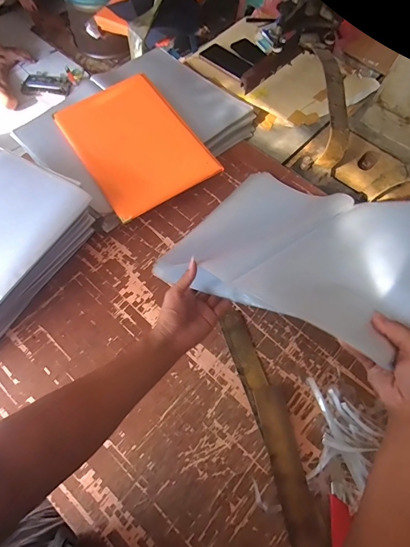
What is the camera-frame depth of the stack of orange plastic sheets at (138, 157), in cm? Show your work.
Opposite edges: (103, 90), (173, 197)
Physical span across the line of sight ≈ 28.2 cm
Span in pixels = √((173 − 103)² + (197 − 90)²) = 128 px
Focal length ≈ 340 px
Distance = focal length × physical span / span in pixels = 340 × 28.2 / 128 = 74.9 cm
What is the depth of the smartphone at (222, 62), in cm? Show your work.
Opposite edges: (206, 49), (246, 72)
Physical span across the line of sight ≈ 13.2 cm
Span in pixels = √((246 − 206)² + (72 − 49)²) = 46 px
Distance = focal length × physical span / span in pixels = 340 × 13.2 / 46 = 97.6 cm
